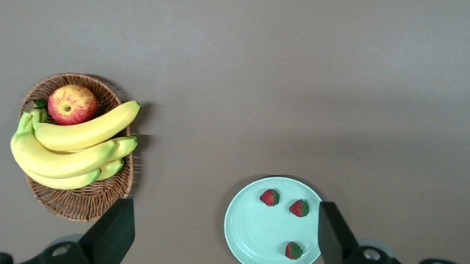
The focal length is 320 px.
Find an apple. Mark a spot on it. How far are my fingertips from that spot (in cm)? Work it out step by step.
Where the fingertips would meet: pixel (226, 219), depth: about 16.4 cm
Apple: pixel (71, 104), depth: about 53.2 cm
Ahead = object depth - fingertip depth = 53.2 - 16.4 = 36.8 cm
Right of the fingertips: about -28.8 cm
Down from the fingertips: about -5.5 cm
Distance = sqrt(ahead^2 + right^2 + down^2) = sqrt(36.8^2 + (-28.8)^2 + (-5.5)^2) = 47.1 cm
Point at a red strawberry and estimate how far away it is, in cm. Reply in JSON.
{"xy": [270, 198], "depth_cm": 58.1}
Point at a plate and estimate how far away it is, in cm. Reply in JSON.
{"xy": [258, 230], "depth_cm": 61.5}
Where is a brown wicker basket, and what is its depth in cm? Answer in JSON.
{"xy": [84, 204], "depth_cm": 60.3}
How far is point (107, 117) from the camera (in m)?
0.528
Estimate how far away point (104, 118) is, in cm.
52.7
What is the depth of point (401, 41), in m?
0.575
